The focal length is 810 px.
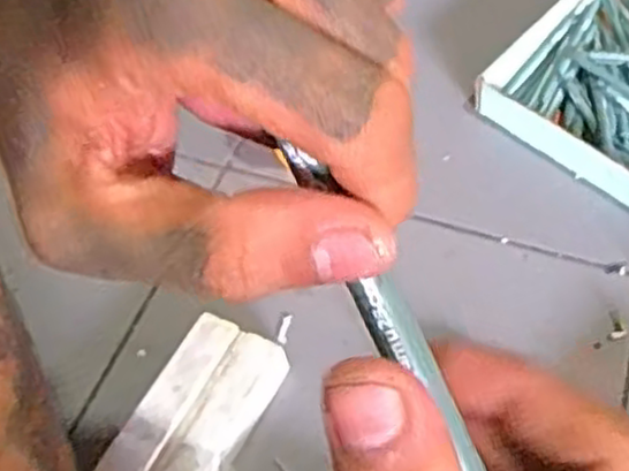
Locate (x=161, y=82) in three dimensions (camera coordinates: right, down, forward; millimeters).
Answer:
(-25, -26, 142)

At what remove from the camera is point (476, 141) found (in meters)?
0.77

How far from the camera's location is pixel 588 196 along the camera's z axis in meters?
0.71

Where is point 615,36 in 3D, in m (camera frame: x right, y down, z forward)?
(0.308, -0.204, 0.779)

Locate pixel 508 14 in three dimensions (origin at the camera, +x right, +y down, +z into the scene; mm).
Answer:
(203, -231, 809)

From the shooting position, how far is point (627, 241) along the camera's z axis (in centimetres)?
67.9

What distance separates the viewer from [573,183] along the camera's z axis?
2.348 ft

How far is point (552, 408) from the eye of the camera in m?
0.18

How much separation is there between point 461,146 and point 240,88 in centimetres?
65.1

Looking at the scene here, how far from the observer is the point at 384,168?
154mm

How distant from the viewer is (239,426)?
623 mm

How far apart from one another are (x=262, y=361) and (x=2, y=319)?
285mm

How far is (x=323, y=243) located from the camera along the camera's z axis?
0.16 m

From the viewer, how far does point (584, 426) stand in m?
0.17

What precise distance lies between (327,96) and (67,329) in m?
0.61
